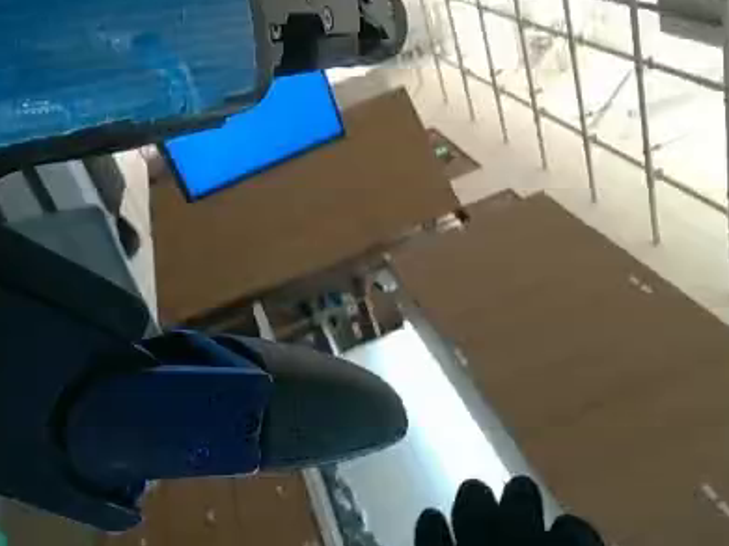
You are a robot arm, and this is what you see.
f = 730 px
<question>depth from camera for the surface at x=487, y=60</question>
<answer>5.05 m</answer>
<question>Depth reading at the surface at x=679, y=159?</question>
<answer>3.71 m</answer>
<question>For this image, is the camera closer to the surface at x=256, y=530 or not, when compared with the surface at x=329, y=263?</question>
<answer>yes</answer>
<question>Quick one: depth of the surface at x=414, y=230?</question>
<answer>4.51 m</answer>
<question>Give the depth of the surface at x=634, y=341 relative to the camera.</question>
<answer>2.81 m</answer>
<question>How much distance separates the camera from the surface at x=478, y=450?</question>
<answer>3.00 m</answer>
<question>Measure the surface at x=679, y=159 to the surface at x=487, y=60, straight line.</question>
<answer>1.75 m</answer>
